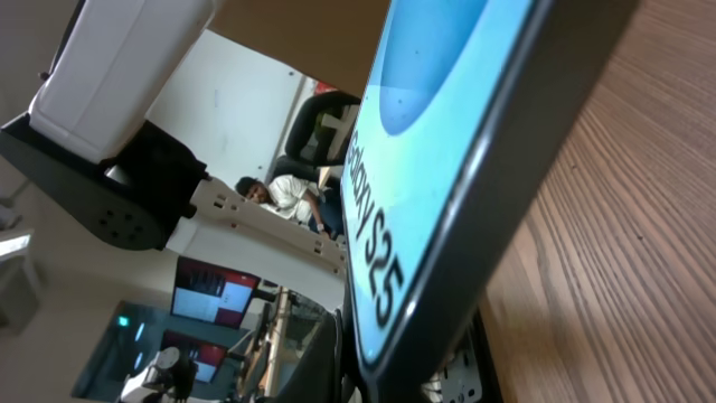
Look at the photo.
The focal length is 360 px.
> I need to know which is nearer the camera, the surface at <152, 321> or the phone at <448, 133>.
the phone at <448, 133>
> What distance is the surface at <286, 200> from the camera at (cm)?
305.6 cm
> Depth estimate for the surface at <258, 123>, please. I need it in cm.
294.7 cm
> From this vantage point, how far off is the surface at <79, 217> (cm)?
27.8 cm
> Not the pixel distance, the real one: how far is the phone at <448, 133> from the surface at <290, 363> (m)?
1.617 m
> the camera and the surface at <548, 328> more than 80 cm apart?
no
